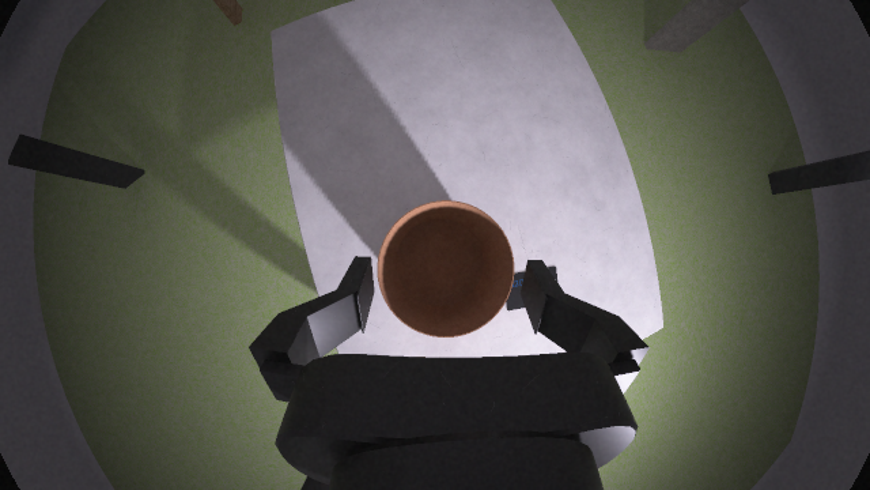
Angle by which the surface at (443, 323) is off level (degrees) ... 89
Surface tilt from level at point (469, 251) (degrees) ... 0
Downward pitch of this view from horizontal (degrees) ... 88
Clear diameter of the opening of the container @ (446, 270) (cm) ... 12.9
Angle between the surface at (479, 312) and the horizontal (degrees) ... 89
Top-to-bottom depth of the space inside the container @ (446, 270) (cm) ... 13.7
